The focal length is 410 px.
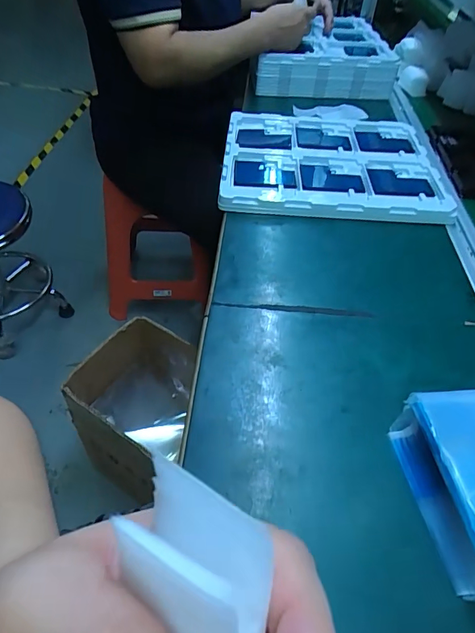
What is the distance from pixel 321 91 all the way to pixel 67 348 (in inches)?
39.99

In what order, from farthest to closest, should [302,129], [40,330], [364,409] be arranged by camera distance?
[40,330]
[302,129]
[364,409]

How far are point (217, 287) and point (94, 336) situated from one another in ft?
3.15

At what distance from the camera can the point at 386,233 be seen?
0.53 meters

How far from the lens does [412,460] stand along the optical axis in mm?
329

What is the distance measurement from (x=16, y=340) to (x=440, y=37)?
137.1cm

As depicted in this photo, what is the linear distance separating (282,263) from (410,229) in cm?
19.4

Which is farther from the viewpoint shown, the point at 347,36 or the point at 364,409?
the point at 347,36

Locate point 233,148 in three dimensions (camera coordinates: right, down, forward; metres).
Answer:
(-0.006, -0.257, 0.630)

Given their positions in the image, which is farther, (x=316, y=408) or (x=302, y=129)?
(x=302, y=129)

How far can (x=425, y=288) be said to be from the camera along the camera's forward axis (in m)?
0.47

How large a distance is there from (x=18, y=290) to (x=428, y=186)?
1.16 meters

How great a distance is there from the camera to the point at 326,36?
930mm

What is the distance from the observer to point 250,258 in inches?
19.20

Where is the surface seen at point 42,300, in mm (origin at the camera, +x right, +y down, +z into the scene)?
(-606, -50, 1283)

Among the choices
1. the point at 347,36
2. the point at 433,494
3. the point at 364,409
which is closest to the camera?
the point at 433,494

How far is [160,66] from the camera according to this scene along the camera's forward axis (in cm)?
76.5

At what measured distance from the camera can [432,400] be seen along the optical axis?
32.2 centimetres

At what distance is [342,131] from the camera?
2.305ft

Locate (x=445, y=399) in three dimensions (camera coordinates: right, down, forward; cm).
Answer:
(16.3, 6.5, 32.2)

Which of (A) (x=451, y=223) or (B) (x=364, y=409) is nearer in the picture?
(B) (x=364, y=409)

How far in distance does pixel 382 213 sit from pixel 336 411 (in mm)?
310

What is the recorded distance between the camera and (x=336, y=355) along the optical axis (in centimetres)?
39.9
